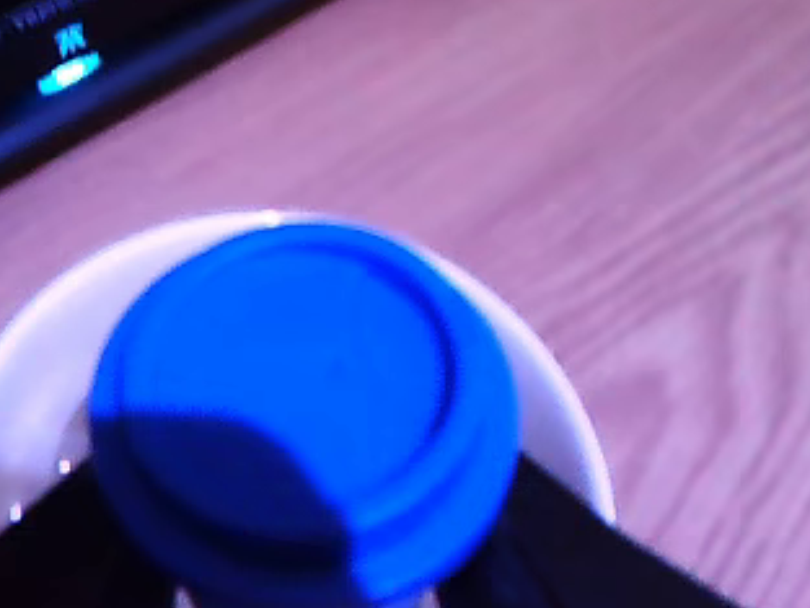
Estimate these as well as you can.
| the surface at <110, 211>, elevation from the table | 0 centimetres |
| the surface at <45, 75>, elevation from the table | 3 centimetres |
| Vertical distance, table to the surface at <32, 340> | 8 centimetres |
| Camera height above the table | 21 centimetres |
